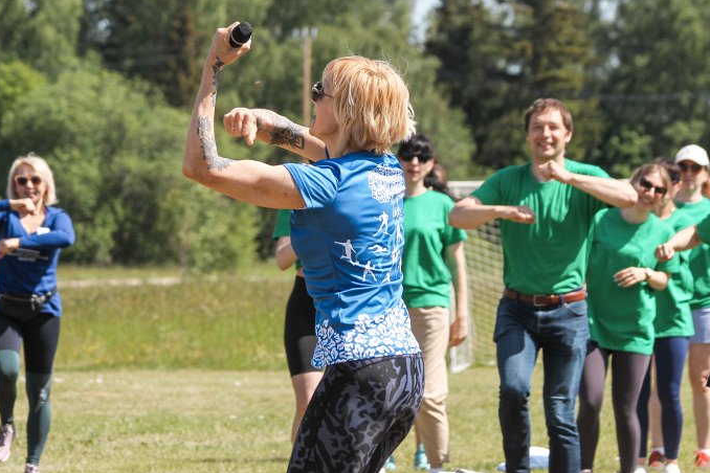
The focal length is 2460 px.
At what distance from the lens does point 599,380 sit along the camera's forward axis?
1419 cm

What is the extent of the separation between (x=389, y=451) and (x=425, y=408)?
785 centimetres

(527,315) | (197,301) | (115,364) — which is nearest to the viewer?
(527,315)

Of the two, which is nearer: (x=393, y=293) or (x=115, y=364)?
(x=393, y=293)

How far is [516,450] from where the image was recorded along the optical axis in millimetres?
12417

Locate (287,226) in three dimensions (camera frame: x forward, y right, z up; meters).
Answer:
(14.89, -0.41, 0.06)

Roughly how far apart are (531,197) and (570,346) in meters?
0.80

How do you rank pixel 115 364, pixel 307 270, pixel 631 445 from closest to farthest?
pixel 307 270
pixel 631 445
pixel 115 364

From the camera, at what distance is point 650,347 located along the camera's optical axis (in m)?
14.9

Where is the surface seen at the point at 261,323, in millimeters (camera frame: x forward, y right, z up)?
(37635, -1435, -1339)

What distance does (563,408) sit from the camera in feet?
40.5

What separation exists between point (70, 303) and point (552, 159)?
31.7m

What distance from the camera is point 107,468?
1672 centimetres

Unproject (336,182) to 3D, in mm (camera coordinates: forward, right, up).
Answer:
(7562, -56, 166)

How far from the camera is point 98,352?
114 ft

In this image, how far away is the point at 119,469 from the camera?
1661 cm

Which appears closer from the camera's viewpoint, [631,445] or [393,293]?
[393,293]

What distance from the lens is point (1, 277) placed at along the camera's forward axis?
50.7ft

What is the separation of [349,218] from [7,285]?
8.13 m

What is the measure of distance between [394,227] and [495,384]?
20939mm

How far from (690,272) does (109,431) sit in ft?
19.4

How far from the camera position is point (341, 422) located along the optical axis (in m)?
7.51
